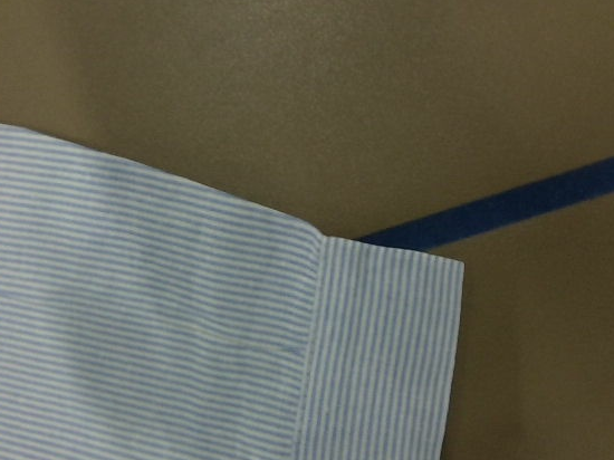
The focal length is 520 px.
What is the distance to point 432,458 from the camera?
0.156m

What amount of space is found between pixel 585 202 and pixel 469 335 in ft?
0.174

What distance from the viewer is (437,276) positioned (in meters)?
0.156

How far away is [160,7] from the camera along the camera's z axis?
0.168 metres

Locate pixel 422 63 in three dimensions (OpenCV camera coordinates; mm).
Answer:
(36, -52, 160)

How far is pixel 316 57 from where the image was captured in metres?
0.163

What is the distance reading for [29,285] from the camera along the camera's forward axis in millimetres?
169

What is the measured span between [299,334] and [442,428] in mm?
52

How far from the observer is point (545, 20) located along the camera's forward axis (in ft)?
0.517

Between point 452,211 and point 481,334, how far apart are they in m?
0.039

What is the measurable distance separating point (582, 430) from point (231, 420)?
10.7 centimetres

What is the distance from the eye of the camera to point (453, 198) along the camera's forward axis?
159mm

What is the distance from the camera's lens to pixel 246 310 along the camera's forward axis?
0.533 feet

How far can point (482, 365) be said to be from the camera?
0.516ft

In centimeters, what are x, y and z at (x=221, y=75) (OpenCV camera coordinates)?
(-2.7, -4.9, 16.6)

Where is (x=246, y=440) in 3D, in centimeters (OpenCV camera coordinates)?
(-1.9, 6.6, 16.2)

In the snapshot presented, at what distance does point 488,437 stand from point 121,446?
0.116m

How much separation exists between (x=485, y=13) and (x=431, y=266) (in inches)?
3.12
